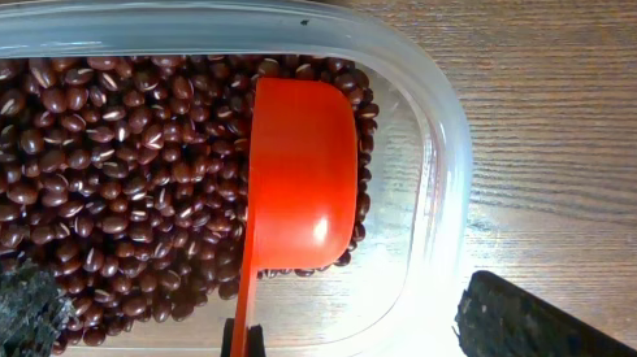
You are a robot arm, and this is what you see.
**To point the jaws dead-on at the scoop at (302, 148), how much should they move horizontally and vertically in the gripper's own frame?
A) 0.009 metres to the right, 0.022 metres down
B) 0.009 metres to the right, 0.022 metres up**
B) 0.009 metres to the right, 0.022 metres up

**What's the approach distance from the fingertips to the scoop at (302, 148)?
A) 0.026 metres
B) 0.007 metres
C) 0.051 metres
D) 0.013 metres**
A) 0.026 metres

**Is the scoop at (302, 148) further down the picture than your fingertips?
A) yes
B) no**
B) no

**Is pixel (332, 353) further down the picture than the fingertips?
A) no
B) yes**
B) yes

